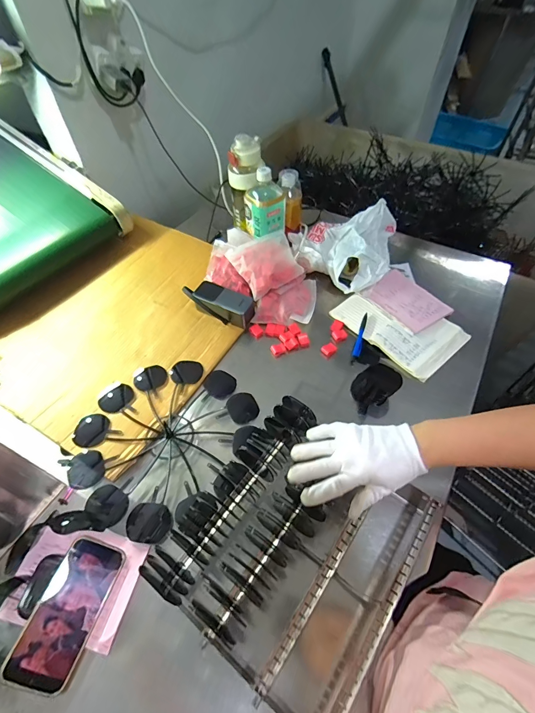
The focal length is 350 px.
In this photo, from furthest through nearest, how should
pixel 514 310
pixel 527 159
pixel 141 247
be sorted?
pixel 527 159, pixel 514 310, pixel 141 247

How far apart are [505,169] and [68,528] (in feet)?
6.14

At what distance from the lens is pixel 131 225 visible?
0.88 metres

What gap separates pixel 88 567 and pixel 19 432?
280 millimetres

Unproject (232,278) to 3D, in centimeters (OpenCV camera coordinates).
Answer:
(-7.8, -17.5, 77.4)

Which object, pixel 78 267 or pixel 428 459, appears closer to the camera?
pixel 428 459

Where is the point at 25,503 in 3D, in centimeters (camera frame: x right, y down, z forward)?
(-38.2, 23.2, 54.6)

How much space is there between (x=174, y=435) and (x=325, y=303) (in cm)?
52.0

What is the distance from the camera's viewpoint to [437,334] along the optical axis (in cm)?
72.5

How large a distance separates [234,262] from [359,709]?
76.3cm

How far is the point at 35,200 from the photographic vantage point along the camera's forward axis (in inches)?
31.64

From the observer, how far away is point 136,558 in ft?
1.66

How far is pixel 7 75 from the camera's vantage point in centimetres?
68.8

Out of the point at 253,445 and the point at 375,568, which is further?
the point at 253,445

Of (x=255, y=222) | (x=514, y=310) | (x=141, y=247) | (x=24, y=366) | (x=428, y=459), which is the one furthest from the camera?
(x=514, y=310)

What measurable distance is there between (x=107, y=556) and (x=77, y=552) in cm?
4.1

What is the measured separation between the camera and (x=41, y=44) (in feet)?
2.32

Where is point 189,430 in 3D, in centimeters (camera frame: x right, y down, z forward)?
(-14.0, 13.3, 61.7)

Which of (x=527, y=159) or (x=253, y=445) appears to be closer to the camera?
(x=253, y=445)

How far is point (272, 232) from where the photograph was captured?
2.653 ft

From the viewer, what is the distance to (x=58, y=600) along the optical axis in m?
0.45

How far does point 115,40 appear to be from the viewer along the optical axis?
77.2 centimetres

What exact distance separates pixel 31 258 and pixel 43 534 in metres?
0.55
